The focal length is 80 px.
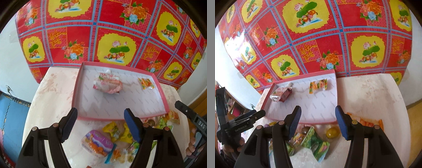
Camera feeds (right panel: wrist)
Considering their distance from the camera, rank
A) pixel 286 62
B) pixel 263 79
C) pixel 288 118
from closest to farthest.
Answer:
1. pixel 288 118
2. pixel 286 62
3. pixel 263 79

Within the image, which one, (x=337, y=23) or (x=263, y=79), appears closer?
(x=337, y=23)

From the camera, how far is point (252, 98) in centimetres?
61.3

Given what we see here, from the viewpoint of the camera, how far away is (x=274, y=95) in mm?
253

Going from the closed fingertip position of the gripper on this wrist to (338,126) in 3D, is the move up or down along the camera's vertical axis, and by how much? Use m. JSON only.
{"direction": "down", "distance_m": 0.055}

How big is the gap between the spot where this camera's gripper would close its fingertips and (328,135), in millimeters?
71

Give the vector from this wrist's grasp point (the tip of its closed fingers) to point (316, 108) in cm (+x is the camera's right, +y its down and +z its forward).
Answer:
(-0.7, 2.3, 8.5)

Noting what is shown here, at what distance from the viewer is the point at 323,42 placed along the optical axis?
0.190 metres

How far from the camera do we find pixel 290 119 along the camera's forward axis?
8.1 centimetres

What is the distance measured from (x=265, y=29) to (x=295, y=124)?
0.878 ft

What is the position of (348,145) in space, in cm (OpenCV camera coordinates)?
(6.3, 12.6, 12.5)

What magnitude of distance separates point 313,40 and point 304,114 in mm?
206

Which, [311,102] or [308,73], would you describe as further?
[308,73]

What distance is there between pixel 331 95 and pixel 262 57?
29.2 cm

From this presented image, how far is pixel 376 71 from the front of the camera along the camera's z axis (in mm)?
226

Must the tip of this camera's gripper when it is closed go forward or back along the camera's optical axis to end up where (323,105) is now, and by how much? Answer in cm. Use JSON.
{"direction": "forward", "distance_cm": 8.4}

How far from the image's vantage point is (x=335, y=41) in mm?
181

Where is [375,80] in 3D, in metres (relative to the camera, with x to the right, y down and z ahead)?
(0.181, -0.021, 0.208)

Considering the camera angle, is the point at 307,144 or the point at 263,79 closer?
the point at 307,144

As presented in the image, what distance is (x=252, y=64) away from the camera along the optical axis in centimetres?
25.9

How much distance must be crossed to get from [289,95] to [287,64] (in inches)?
4.50

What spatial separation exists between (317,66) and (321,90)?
3.13 inches

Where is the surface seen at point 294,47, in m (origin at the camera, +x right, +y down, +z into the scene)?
(-0.072, -0.117, 0.208)

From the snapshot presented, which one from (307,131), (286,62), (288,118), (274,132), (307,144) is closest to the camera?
(274,132)

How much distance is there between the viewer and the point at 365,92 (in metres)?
0.196

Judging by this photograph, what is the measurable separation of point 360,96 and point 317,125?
13.8cm

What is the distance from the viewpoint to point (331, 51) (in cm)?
20.7
